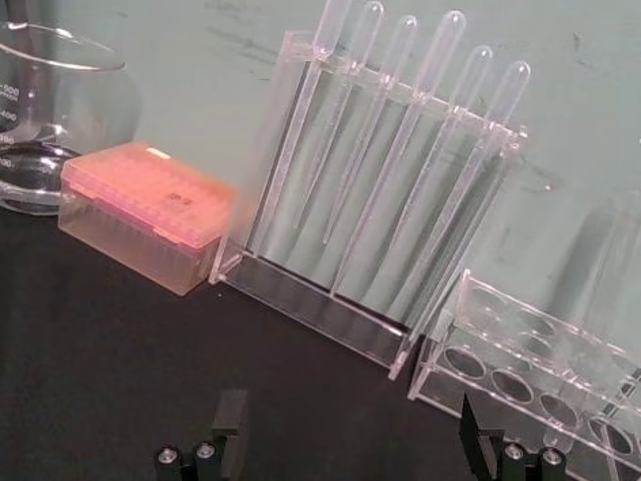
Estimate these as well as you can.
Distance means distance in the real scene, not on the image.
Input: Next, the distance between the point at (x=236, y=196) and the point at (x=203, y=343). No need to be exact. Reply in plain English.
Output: Somewhere around 0.12 m.
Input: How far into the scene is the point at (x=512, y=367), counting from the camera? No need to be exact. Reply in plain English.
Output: 0.38 m from the camera.
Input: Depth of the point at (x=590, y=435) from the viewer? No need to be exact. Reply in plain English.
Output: I'd estimate 0.36 m.
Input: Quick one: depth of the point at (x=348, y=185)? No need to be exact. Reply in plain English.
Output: About 0.41 m.
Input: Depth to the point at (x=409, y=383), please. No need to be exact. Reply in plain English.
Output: Depth: 0.38 m.
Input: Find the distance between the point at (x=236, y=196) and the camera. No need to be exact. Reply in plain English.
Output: 0.41 m from the camera.
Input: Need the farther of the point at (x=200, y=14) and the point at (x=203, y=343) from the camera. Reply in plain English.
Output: I think the point at (x=200, y=14).
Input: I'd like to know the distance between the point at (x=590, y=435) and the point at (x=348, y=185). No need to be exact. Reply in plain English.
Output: ~0.24 m
